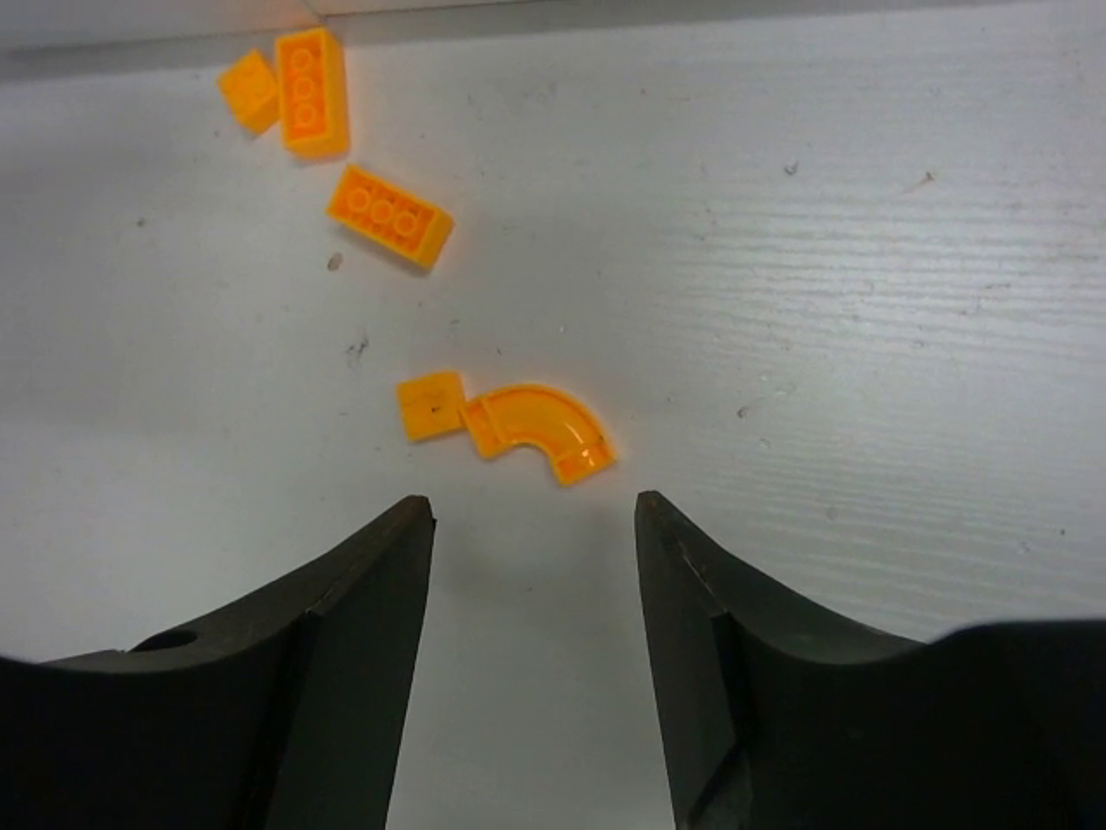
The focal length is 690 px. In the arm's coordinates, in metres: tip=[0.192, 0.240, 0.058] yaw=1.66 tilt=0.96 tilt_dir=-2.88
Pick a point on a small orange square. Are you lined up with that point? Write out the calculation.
Small orange square: pixel (429, 407)
Spot straight below the gripper: (569, 499)
Gap right in the picture: about -0.039 m
Gap up in the picture: about 0.026 m
Picture right, in the arm's axes = (cos(yaw), sin(yaw)) = (cos(1.66), sin(1.66)) = (-0.089, 0.996)
Picture up, in the arm's axes = (-sin(yaw), cos(yaw)) = (-0.996, -0.089)
Move = gap right * picture right + gap up * picture up = -0.039 * (-0.089, 0.996) + 0.026 * (-0.996, -0.089) = (-0.022, -0.041) m
Goal = tip + move = (0.192, 0.240) + (-0.022, -0.041) = (0.170, 0.199) m
Distance to move = sqrt((-0.022)^2 + (-0.041)^2) = 0.047 m
Lined up (within 0.02 m)? 0.047 >= 0.02, so no
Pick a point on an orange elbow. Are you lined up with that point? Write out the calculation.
Orange elbow: pixel (540, 431)
Spot straight below the gripper: (569, 499)
Gap right in the picture: about -0.007 m
Gap up in the picture: about 0.019 m
Picture right, in the arm's axes = (cos(yaw), sin(yaw)) = (cos(1.66), sin(1.66)) = (-0.089, 0.996)
Picture up, in the arm's axes = (-sin(yaw), cos(yaw)) = (-0.996, -0.089)
Move = gap right * picture right + gap up * picture up = -0.007 * (-0.089, 0.996) + 0.019 * (-0.996, -0.089) = (-0.018, -0.009) m
Goal = tip + move = (0.192, 0.240) + (-0.018, -0.009) = (0.174, 0.231) m
Distance to move = sqrt((-0.018)^2 + (-0.009)^2) = 0.02012 m
Lined up (within 0.02 m)? 0.02012 >= 0.02, so no
